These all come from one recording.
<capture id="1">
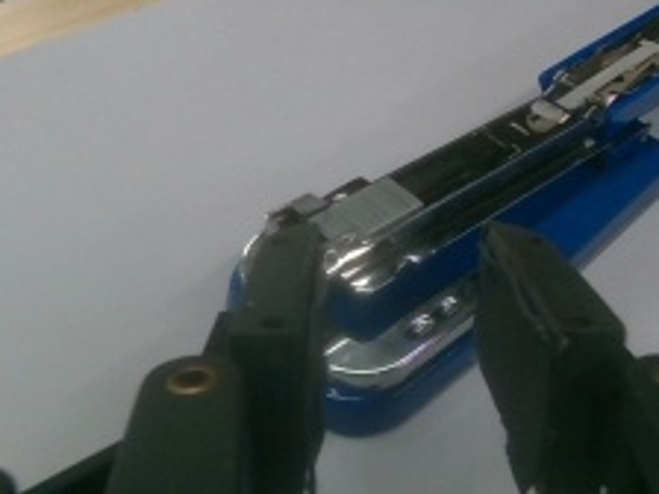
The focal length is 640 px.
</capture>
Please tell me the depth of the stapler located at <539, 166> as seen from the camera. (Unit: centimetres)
16.5

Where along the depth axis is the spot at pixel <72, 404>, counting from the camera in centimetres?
14.8

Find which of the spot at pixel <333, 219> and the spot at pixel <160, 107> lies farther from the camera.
spot at pixel <160, 107>

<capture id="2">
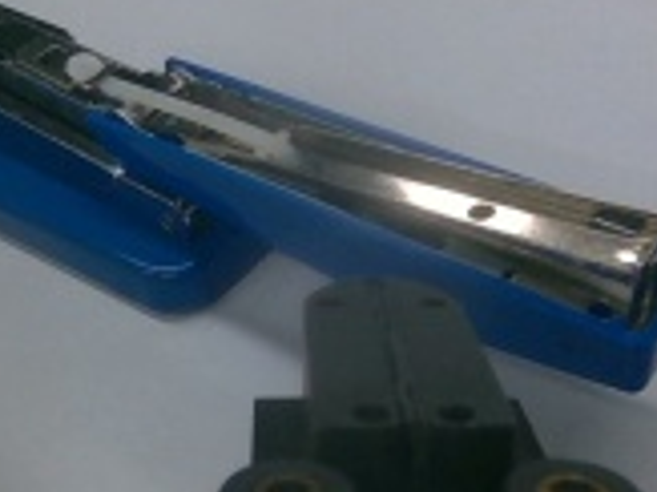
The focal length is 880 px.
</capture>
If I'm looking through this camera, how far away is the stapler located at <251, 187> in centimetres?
15.4

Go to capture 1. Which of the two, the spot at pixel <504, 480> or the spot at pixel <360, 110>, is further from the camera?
spot at pixel <360, 110>

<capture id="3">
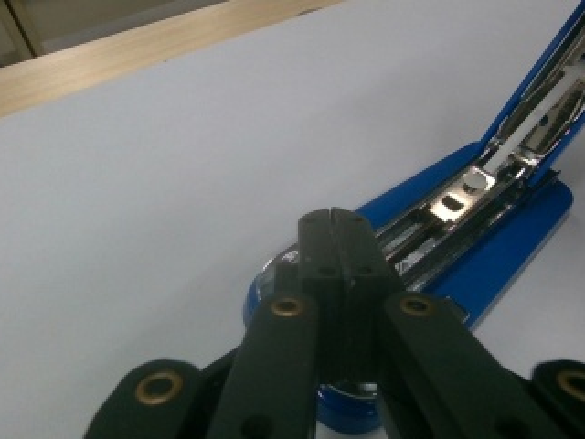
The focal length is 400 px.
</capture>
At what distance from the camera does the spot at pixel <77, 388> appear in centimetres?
11.6

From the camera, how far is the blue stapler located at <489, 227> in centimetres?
13.3

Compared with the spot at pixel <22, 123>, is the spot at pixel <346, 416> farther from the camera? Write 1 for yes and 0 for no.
0

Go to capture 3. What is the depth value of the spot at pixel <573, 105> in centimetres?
13.7

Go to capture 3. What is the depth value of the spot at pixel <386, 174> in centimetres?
17.9

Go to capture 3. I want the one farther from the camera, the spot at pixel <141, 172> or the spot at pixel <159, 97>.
spot at pixel <159, 97>

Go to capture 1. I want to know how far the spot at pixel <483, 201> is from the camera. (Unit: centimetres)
15.6

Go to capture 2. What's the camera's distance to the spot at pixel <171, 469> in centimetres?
14.8

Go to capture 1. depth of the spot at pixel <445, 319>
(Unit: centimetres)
14.2

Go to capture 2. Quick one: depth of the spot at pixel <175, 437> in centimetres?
15.3

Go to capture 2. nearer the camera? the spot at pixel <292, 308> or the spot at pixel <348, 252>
spot at pixel <348, 252>

